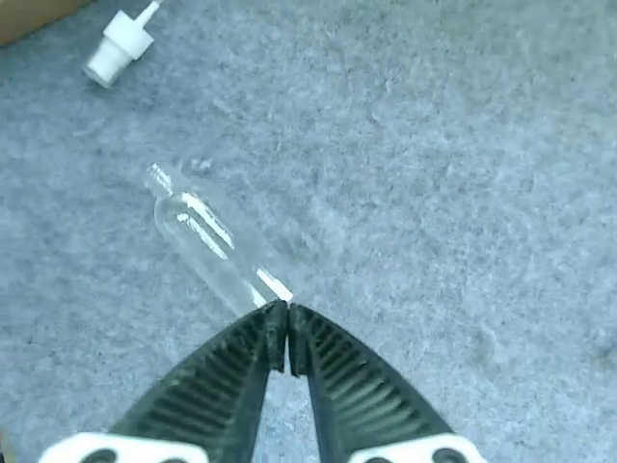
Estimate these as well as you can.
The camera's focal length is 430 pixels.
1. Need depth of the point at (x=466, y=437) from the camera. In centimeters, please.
around 28.2 cm
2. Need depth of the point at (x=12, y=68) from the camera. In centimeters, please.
around 26.7 cm
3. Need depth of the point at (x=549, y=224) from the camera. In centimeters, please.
around 28.0 cm
